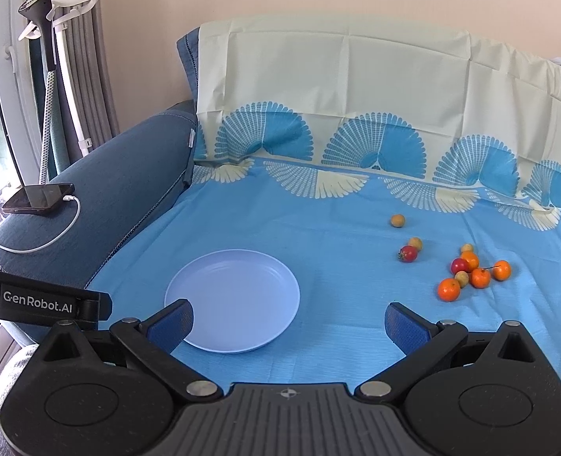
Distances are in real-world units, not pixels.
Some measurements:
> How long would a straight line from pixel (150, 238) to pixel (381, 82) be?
About 0.627 metres
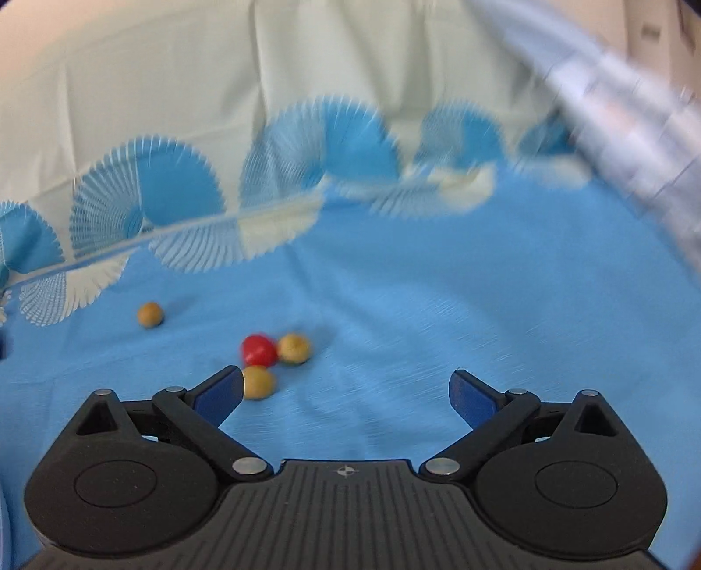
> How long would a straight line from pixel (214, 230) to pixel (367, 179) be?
About 0.245 metres
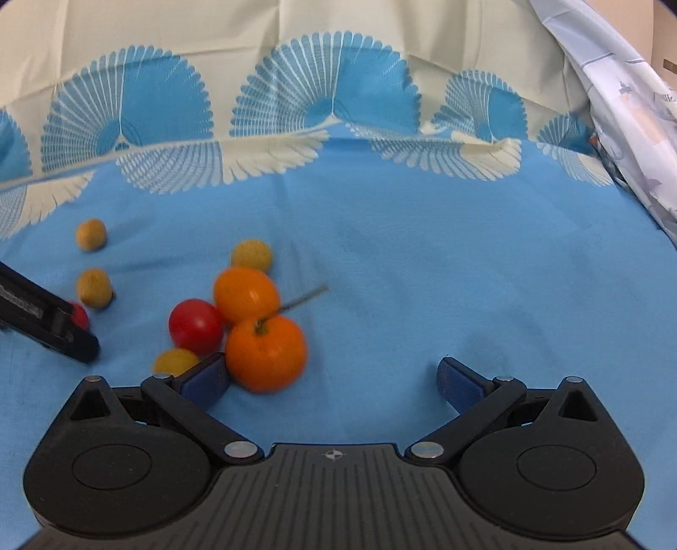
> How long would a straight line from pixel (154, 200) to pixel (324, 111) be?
About 0.255 metres
